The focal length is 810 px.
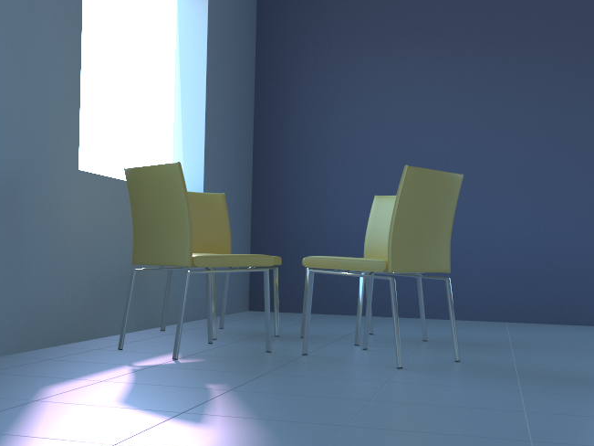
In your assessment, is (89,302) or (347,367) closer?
(347,367)

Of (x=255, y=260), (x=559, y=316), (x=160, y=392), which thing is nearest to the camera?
(x=160, y=392)

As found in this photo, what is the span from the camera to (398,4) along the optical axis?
218 inches

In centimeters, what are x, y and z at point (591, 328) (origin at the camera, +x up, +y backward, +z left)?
(-64, -493, -178)

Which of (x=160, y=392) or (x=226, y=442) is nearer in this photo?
(x=226, y=442)

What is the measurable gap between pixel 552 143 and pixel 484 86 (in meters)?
0.57

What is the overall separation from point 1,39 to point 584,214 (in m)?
3.75

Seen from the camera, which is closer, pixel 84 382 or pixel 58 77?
pixel 84 382

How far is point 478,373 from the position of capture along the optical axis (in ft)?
8.94

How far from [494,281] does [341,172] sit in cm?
125

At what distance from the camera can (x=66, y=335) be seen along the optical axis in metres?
3.22

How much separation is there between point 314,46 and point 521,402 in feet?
12.8

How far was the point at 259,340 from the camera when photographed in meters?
3.61

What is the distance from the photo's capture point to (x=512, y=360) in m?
3.13

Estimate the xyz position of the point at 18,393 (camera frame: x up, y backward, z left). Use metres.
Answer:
(-0.44, -2.05, 0.72)

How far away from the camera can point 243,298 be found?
5534 millimetres

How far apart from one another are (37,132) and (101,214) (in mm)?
590

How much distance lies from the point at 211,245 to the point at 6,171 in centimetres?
139

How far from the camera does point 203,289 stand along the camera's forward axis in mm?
4772

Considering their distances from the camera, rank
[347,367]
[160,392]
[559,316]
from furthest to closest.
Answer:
[559,316] > [347,367] > [160,392]

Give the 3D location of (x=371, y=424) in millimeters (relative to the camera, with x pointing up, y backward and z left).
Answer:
(-451, -1800, -168)

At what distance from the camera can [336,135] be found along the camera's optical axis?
220 inches

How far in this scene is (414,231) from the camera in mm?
2888
